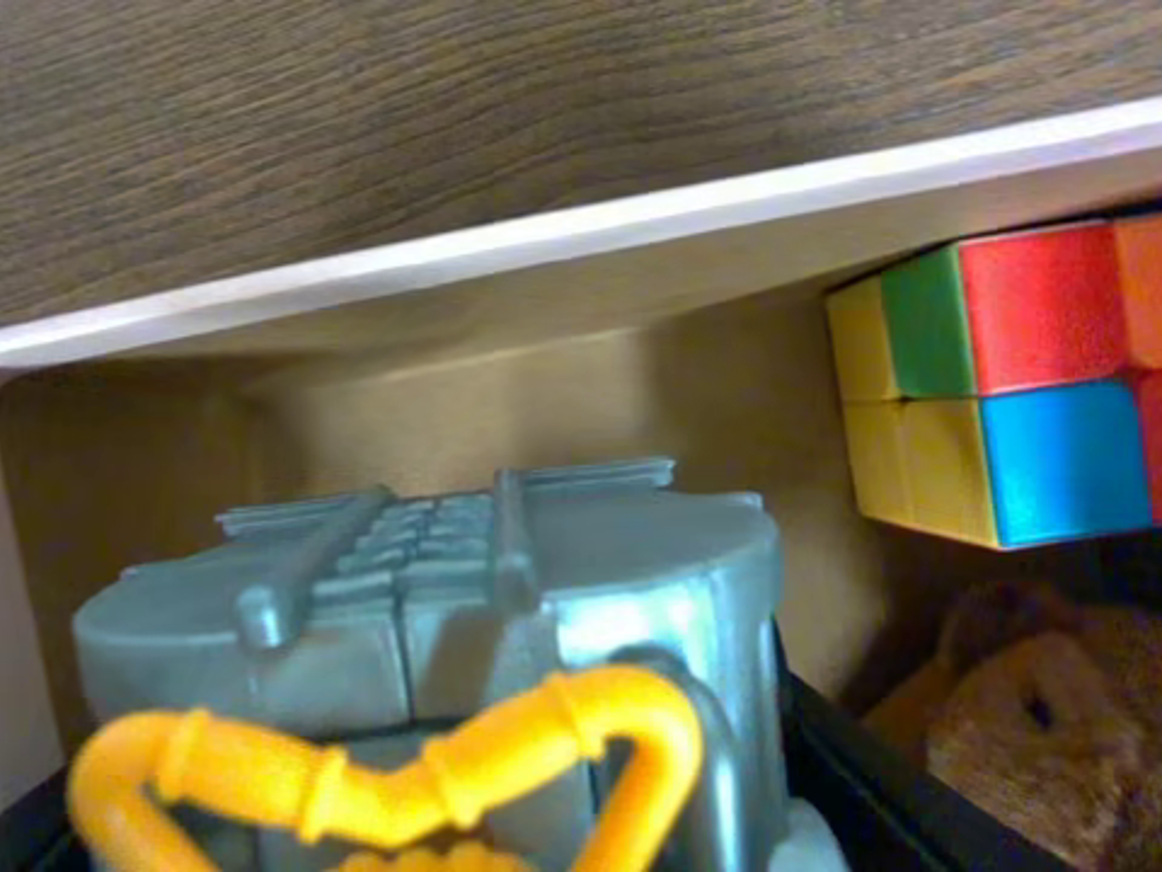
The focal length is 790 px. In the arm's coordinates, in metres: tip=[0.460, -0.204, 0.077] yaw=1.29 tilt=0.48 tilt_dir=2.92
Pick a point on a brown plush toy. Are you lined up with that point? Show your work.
Brown plush toy: at (1100, 730)
Where the gripper would land: (488, 715)
Gap right in the image ~ 0.074 m
Gap up in the image ~ -0.001 m
Image right, in the arm's axes = (cos(yaw), sin(yaw)) = (cos(1.29), sin(1.29)) = (0.277, 0.961)
Image up, in the arm's axes = (-sin(yaw), cos(yaw)) = (-0.961, 0.277)
Move = gap right * image right + gap up * image up = 0.074 * (0.277, 0.961) + (-0.001) * (-0.961, 0.277) = (0.021, 0.071) m
Target = tip + move = (0.460, -0.204) + (0.021, 0.071) = (0.481, -0.133) m
Length of the move = sqrt(0.021**2 + 0.071**2) = 0.074 m
Lined up (within 0.02 m)? 0.074 >= 0.02, so no
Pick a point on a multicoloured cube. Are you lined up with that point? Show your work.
Multicoloured cube: at (1051, 352)
Where the gripper would land: (488, 715)
Gap right in the image ~ 0.085 m
Gap up in the image ~ 0.048 m
Image right, in the arm's axes = (cos(yaw), sin(yaw)) = (cos(1.29), sin(1.29)) = (0.277, 0.961)
Image up, in the arm's axes = (-sin(yaw), cos(yaw)) = (-0.961, 0.277)
Move = gap right * image right + gap up * image up = 0.085 * (0.277, 0.961) + 0.048 * (-0.961, 0.277) = (-0.023, 0.095) m
Target = tip + move = (0.460, -0.204) + (-0.023, 0.095) = (0.437, -0.109) m
Length of the move = sqrt((-0.023)**2 + 0.095**2) = 0.098 m
Lined up (within 0.02 m)? 0.098 >= 0.02, so no
